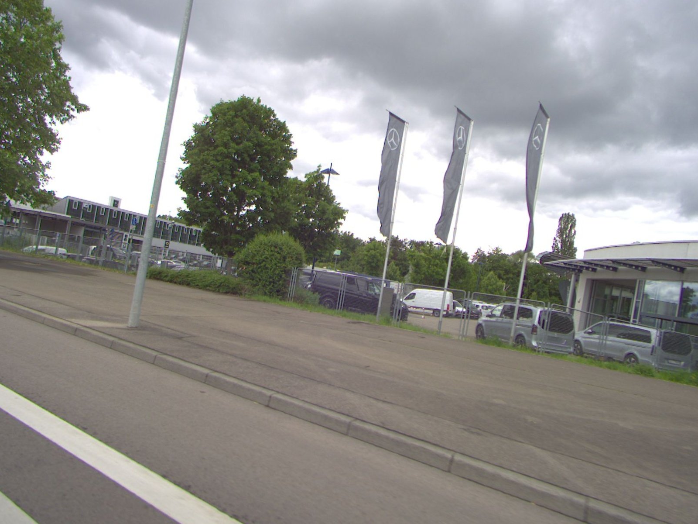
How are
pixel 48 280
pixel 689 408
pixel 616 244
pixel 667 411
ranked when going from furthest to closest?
1. pixel 616 244
2. pixel 48 280
3. pixel 689 408
4. pixel 667 411

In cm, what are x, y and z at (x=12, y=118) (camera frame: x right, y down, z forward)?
(-1866, -766, 2348)

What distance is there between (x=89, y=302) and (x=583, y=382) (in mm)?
10896

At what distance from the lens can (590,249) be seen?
29047 mm

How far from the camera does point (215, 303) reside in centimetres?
1408

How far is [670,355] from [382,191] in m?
12.7

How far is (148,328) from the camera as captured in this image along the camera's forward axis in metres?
7.46

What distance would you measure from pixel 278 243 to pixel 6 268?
10.3m

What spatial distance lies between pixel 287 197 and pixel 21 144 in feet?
47.5

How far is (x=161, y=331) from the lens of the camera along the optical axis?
7334 millimetres

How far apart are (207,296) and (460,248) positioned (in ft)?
161

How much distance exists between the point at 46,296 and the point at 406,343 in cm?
860

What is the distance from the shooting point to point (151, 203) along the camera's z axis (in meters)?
7.27

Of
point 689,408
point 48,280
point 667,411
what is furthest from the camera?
point 48,280

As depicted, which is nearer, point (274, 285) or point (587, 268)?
point (274, 285)

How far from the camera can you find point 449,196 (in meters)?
15.1

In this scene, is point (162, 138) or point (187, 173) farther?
point (187, 173)

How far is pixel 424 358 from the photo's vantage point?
347 inches

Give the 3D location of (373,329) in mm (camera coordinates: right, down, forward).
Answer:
(720, 1985, 13048)

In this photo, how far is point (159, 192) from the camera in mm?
7348

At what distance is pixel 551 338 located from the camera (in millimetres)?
16388

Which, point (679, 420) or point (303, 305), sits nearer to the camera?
point (679, 420)

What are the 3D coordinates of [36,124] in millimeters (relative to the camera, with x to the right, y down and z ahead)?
(-18670, -7882, 25383)
